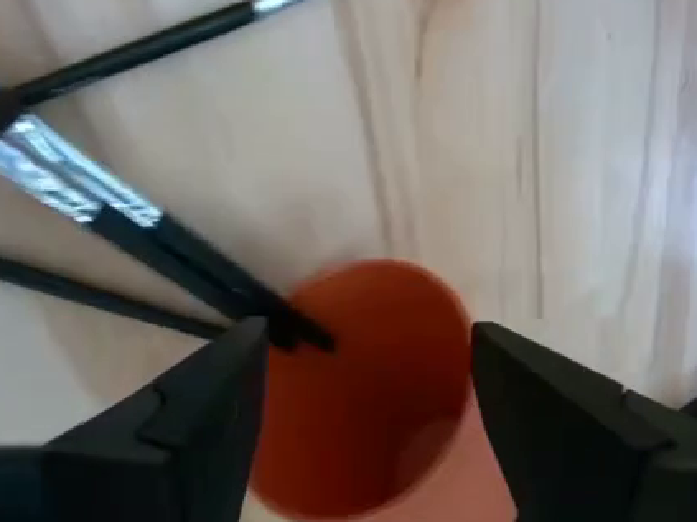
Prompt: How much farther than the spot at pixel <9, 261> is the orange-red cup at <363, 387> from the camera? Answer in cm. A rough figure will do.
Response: 5 cm.

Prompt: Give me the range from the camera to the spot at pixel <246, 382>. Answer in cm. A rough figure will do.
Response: 9 cm.

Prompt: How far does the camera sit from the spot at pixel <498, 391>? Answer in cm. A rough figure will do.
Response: 9 cm.

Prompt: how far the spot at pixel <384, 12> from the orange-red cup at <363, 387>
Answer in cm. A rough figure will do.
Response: 13 cm.

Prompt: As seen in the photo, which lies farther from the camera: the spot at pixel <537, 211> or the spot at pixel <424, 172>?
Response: The spot at pixel <537, 211>.

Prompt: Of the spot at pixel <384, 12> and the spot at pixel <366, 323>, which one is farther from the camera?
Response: The spot at pixel <366, 323>.

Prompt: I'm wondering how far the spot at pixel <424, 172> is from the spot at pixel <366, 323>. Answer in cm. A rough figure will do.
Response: 6 cm.

